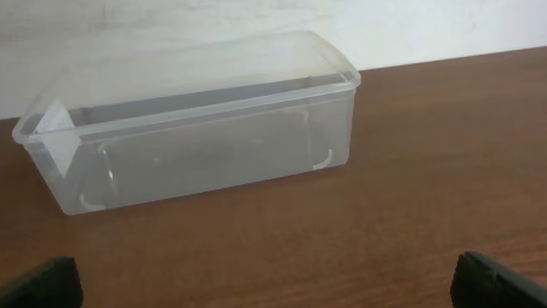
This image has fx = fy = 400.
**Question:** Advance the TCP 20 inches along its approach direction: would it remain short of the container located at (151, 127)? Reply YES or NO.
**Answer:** NO

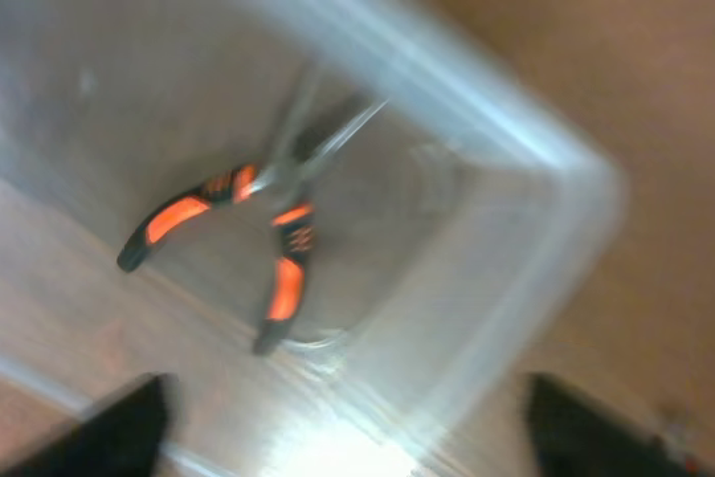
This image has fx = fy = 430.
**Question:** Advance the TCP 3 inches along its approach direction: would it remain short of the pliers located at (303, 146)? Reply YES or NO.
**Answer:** YES

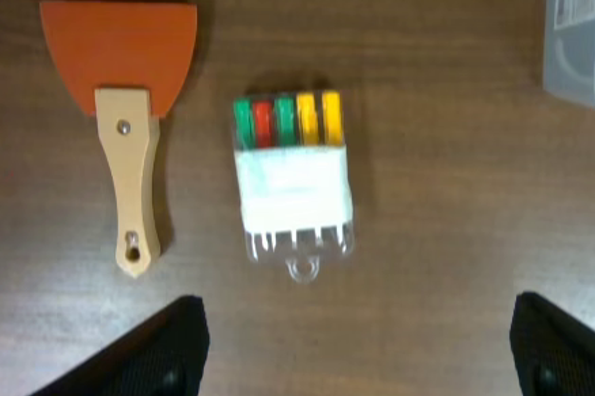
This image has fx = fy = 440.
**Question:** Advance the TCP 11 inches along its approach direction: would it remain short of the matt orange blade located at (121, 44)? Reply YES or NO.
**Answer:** NO

